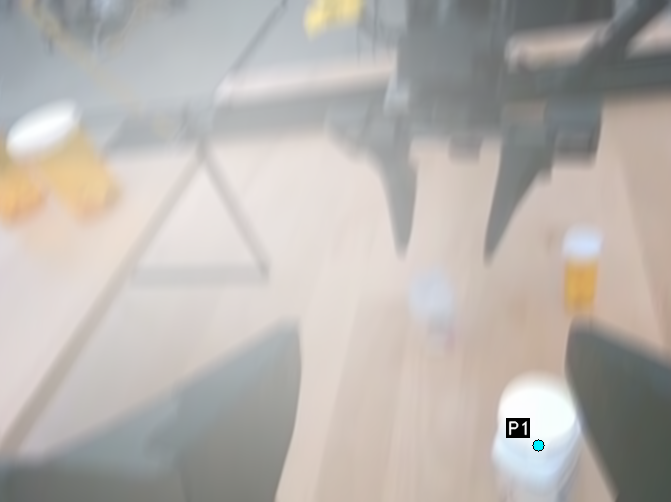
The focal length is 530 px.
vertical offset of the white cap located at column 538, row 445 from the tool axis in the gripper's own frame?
The up/down move of the end effector in its own frame that lines it up with the white cap located at column 538, row 445 is 12.0 centimeters down.
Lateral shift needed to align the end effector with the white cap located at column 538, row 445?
Lining my fingers up with the white cap located at column 538, row 445 takes a sideways move of 6.5 centimeters to the right.
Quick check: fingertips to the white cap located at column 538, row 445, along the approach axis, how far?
In the gripper's forward direction, the gap from the tips to the white cap located at column 538, row 445 measures 11.5 centimeters.
